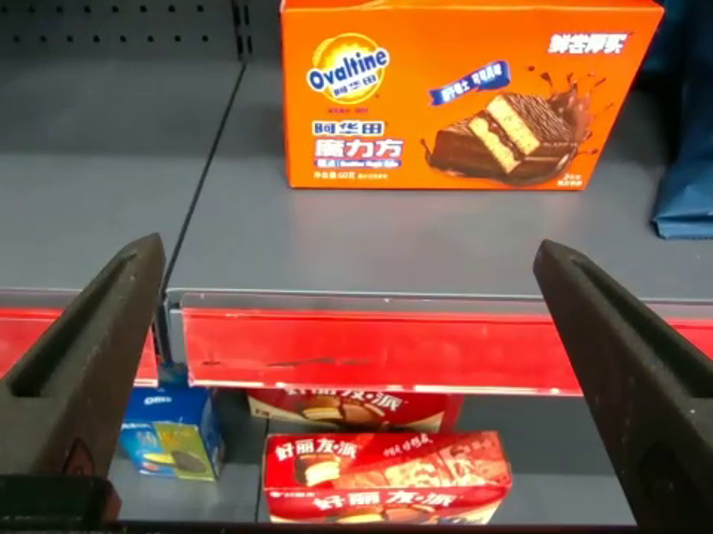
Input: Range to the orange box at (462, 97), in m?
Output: 0.257 m
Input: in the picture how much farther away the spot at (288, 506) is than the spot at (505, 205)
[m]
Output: 0.186 m
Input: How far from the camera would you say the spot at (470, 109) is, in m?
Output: 0.262 m
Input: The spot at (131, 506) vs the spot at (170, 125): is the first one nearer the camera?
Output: No
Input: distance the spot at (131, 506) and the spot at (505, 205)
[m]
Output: 0.526 m
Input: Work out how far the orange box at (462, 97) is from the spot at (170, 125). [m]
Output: 0.208 m
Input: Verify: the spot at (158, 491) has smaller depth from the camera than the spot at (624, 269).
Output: No
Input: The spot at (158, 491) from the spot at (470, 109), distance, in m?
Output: 0.537 m
